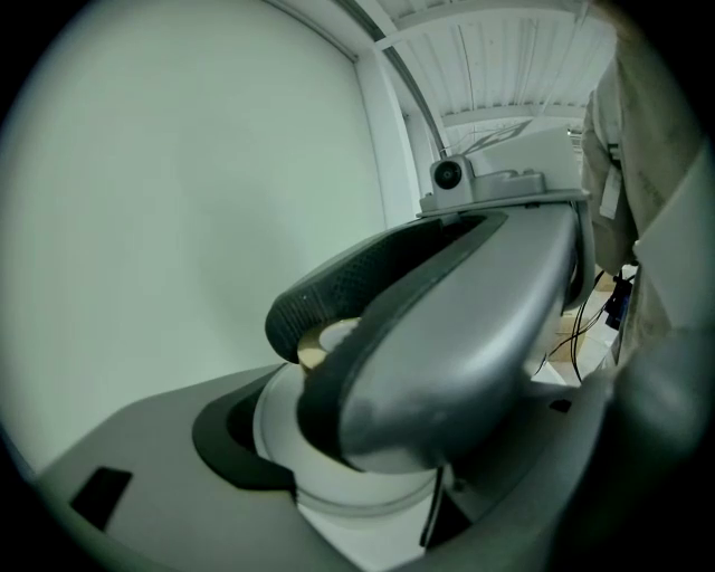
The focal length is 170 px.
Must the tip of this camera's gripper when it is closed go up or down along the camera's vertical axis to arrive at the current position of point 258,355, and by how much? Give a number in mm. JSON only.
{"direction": "down", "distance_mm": 119}

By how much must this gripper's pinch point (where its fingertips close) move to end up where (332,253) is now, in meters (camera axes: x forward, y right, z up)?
(0.464, -0.094, 0.163)

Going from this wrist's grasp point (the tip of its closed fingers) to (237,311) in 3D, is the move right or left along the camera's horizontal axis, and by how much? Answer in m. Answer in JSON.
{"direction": "left", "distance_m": 0.269}

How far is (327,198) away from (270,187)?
0.717ft

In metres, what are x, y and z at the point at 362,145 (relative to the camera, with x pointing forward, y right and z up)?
(0.741, 0.027, 0.733)

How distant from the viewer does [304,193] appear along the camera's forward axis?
464mm

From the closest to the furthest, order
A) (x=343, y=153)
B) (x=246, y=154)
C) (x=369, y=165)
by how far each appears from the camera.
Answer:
(x=246, y=154) < (x=343, y=153) < (x=369, y=165)

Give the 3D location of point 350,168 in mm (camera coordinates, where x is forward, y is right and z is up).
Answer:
(654, -31, 512)

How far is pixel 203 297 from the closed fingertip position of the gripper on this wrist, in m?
0.346

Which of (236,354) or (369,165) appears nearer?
(236,354)

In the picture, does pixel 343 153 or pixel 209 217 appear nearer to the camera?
pixel 209 217

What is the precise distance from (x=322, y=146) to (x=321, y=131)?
76 millimetres

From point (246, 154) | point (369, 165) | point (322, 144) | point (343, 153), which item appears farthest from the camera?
point (369, 165)

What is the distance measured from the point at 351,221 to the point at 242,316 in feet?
1.720

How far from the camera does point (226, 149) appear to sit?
0.263 metres

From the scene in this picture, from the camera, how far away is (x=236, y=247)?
1.038 ft

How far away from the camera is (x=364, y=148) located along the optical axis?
0.762 metres

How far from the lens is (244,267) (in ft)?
1.094

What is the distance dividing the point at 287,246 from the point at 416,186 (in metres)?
0.907

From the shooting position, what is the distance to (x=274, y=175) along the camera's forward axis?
0.377m

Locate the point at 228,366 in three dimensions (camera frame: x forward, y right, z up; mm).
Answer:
(294, -281, -180)

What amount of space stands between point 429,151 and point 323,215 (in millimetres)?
1830

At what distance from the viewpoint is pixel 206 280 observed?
267 mm

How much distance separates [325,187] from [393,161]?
0.563 metres

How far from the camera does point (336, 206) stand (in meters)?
0.589

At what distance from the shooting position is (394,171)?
2.772ft

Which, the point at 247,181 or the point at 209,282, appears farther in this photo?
the point at 247,181
